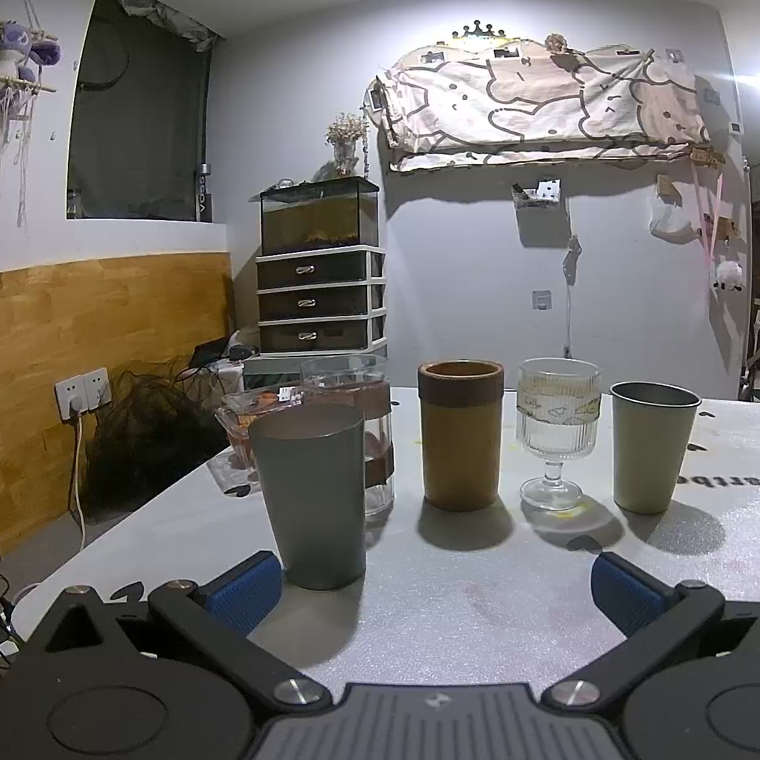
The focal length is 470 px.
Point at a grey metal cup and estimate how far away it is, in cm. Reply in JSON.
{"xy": [306, 448], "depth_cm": 26.2}
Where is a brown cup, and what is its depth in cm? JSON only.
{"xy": [460, 394], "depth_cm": 36.6}
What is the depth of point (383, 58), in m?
1.092
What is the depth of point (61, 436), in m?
0.791
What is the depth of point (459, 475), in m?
0.393
